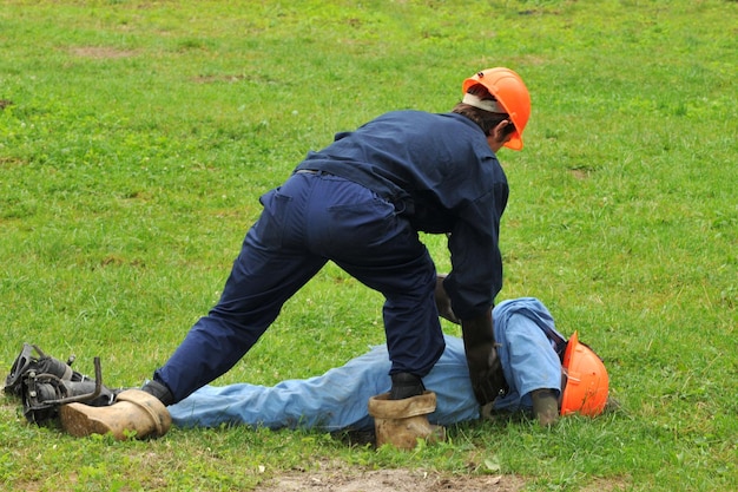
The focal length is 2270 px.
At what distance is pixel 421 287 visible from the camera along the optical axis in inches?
418

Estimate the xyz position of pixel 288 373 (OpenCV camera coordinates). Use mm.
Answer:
(-477, 751, 13414)

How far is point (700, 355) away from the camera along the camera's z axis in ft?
44.4

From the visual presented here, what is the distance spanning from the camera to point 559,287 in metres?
17.2

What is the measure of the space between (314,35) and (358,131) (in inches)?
1128

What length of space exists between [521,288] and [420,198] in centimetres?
668

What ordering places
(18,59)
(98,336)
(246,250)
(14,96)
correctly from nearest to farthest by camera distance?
1. (246,250)
2. (98,336)
3. (14,96)
4. (18,59)

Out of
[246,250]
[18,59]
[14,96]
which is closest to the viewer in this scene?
[246,250]

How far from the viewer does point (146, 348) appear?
14.2 m

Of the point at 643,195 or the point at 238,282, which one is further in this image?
the point at 643,195

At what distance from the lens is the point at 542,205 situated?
21.5 m

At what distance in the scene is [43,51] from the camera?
3478cm

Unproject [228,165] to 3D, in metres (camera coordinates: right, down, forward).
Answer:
(-1.49, -0.85, 23.98)

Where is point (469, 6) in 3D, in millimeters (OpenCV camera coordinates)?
(2022, -4800, 45594)

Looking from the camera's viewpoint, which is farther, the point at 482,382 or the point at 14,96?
the point at 14,96

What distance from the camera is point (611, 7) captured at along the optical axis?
4456 cm

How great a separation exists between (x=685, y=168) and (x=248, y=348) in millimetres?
12906

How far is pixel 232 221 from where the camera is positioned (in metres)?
20.9

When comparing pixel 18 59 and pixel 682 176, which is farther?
pixel 18 59

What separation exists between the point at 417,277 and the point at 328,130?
15930 mm

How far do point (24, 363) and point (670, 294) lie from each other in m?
7.07

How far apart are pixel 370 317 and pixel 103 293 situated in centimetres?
212

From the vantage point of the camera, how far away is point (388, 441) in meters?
10.8
